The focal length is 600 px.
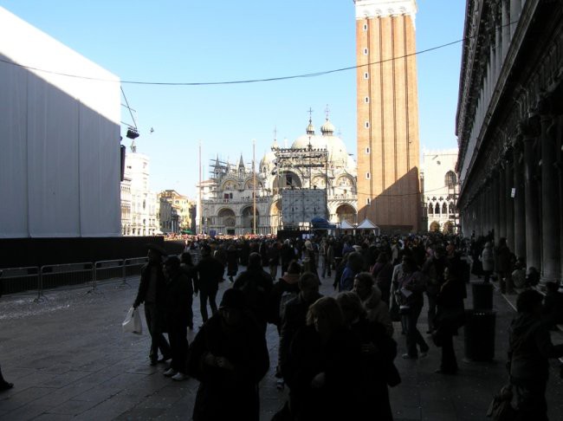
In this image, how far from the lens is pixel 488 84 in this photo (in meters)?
24.4

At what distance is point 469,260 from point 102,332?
2279 centimetres

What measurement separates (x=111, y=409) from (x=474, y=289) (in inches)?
268

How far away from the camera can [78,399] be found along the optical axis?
615 centimetres

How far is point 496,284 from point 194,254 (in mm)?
14991

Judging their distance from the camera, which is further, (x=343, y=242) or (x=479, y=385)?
(x=343, y=242)

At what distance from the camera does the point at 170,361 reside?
7.90 m

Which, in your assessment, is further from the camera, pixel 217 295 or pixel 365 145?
pixel 365 145

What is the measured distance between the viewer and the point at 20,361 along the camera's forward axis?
26.2 ft

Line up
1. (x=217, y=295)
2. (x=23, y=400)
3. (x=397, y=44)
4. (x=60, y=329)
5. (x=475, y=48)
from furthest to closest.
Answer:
(x=397, y=44) → (x=475, y=48) → (x=217, y=295) → (x=60, y=329) → (x=23, y=400)

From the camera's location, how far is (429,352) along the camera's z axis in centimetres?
838

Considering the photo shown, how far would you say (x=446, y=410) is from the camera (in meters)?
5.68

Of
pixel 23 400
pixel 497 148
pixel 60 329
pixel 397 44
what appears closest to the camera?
pixel 23 400

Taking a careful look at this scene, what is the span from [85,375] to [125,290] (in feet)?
35.4

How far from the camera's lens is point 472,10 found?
29.3m

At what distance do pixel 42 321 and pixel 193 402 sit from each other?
669 cm

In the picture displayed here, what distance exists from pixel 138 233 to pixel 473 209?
47334mm

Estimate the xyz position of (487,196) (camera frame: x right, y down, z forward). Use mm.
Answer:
(10212, -709, 30016)

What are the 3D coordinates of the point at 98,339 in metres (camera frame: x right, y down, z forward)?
(-2.90, 2.04, 9.58)

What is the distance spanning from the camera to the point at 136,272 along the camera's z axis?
22.8 m

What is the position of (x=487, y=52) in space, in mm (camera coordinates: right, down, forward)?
(8117, -6237, 23859)

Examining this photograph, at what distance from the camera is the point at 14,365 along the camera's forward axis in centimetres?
779
